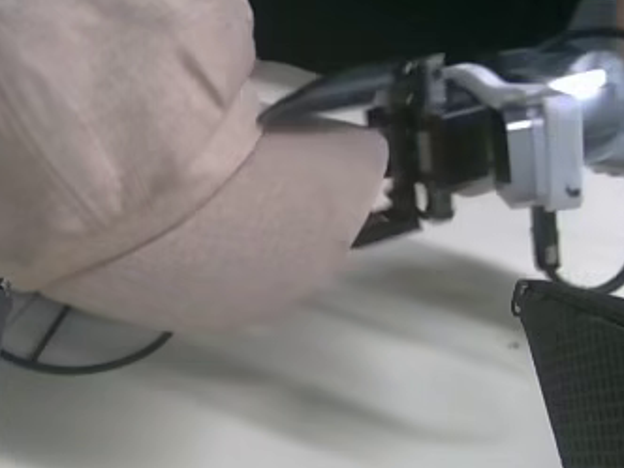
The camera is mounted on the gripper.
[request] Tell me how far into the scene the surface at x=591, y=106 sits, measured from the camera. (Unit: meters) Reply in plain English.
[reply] 0.347 m.
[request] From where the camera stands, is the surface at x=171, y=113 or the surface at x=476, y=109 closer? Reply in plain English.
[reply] The surface at x=171, y=113 is closer to the camera.
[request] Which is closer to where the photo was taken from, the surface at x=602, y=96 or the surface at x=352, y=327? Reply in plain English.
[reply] I'd say the surface at x=602, y=96.
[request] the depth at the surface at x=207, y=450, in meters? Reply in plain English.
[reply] About 0.332 m.
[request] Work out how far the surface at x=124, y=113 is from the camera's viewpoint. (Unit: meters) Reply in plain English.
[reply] Roughly 0.246 m.
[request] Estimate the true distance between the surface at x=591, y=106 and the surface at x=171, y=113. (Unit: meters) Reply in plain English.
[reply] The distance is about 0.194 m.
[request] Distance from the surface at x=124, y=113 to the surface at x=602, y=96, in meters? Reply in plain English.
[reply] That's roughly 0.218 m.
